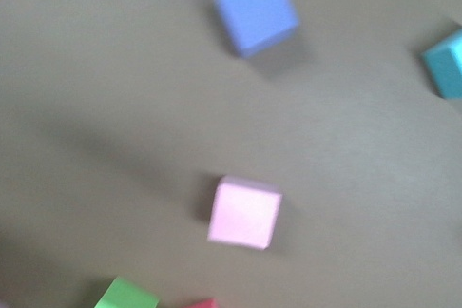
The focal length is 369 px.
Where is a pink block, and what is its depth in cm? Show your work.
Location: (244, 212)
Edges: (211, 206), (276, 219)
Span in pixels = √((276 − 211)² + (219 − 206)²) = 66 px
Actual span ≈ 6.8 cm
Distance from the camera = focal length × actual span / span in pixels = 369 × 6.8 / 66 = 38.0 cm
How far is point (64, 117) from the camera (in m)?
0.411
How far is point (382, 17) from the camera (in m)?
0.423
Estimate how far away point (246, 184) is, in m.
0.402
